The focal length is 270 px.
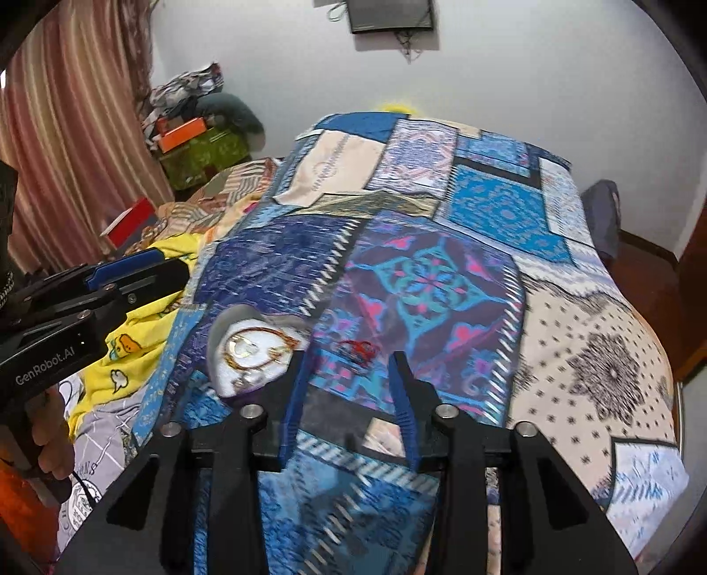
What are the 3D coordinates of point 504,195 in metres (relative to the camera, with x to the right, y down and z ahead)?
(0.342, -0.208, 0.485)

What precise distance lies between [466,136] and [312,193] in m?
0.437

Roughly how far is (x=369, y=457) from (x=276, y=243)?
0.900 ft

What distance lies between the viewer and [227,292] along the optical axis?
30.5 cm

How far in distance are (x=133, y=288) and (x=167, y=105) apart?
1812 mm

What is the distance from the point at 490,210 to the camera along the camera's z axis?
46.2 centimetres

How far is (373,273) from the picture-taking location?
282 mm

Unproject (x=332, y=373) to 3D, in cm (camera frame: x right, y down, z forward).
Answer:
(-1.1, 7.1, 23.3)

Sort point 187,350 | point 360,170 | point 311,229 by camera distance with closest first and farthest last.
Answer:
point 187,350 < point 311,229 < point 360,170

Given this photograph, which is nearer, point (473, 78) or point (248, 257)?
point (248, 257)

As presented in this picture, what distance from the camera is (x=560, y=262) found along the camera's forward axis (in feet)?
1.117

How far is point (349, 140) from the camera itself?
61.0 centimetres

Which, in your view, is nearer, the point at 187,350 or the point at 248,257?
the point at 187,350

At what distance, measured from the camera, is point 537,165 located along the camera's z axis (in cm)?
49.6

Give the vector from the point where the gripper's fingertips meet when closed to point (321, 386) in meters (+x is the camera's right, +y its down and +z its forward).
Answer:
(-0.021, 0.044, 0.095)

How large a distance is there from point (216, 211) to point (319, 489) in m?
0.950

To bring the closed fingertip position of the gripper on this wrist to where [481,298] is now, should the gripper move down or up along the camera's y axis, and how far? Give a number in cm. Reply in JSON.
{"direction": "up", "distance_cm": 3.1}

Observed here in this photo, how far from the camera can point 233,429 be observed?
67 mm

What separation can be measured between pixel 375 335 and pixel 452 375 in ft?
0.266

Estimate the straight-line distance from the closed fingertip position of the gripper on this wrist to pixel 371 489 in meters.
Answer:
0.110

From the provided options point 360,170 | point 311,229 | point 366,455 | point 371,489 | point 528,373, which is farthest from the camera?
point 360,170

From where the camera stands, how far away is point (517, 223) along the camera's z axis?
1.412 feet

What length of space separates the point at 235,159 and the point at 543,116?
5.841 ft

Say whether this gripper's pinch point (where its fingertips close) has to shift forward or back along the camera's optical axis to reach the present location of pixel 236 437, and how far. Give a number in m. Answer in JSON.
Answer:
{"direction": "back", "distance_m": 0.065}

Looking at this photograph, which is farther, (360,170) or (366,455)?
(360,170)

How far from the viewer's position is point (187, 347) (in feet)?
0.872

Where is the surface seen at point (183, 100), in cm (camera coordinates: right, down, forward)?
(-92.9, -111.0, 107.2)
